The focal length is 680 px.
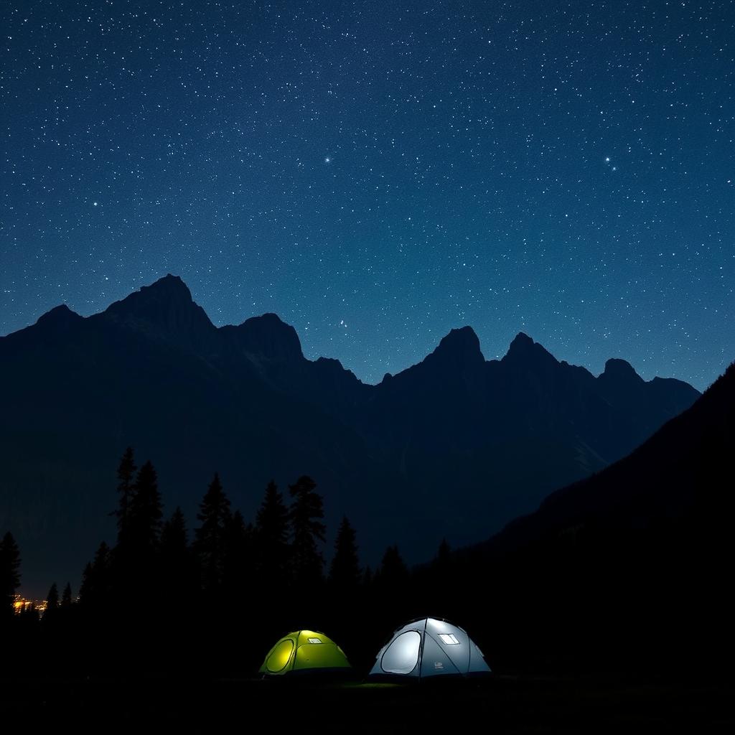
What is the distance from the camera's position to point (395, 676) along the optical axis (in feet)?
79.5

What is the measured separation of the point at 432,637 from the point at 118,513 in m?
36.1

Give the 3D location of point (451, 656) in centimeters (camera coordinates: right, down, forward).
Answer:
(296, 1024, 2425)

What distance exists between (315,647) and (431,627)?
5505 mm

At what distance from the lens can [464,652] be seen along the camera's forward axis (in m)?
24.7

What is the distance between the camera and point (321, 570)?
5456cm

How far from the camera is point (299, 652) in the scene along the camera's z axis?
1052 inches

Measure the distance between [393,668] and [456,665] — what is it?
2.25 metres

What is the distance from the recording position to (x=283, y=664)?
26.8 meters

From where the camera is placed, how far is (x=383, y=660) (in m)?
25.2

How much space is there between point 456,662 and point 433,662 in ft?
3.20

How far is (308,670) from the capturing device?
26.5 meters

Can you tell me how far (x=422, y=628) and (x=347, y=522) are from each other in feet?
132

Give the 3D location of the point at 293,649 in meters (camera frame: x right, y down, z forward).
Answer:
(-2.88, 11.03, 26.78)

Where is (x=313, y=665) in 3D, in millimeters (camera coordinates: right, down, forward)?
(-2111, 11592, 26656)

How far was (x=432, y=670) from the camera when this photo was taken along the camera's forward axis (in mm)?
23812

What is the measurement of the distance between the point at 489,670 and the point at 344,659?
6.16 metres

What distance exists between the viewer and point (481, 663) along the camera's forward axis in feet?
82.6
